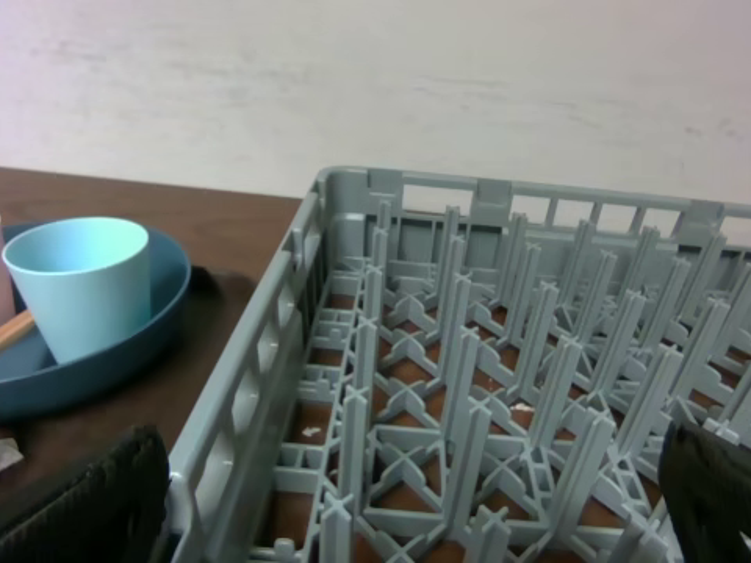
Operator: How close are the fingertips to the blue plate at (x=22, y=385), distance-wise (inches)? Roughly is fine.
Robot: 10 inches away.
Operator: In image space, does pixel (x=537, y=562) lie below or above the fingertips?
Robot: In the photo, pixel (x=537, y=562) is below the fingertips.
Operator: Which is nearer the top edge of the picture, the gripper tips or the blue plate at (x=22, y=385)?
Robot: The blue plate at (x=22, y=385) is nearer the top of the picture than the gripper tips.
